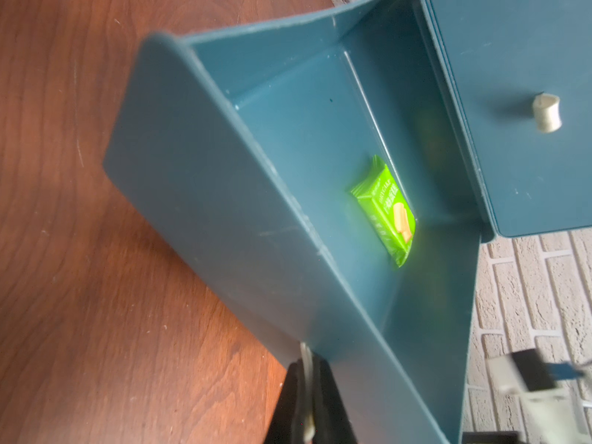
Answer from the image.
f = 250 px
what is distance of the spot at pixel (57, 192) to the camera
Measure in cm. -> 13.2 centimeters
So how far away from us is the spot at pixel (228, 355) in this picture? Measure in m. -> 0.176 meters
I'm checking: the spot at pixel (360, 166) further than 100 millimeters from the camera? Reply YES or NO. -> YES
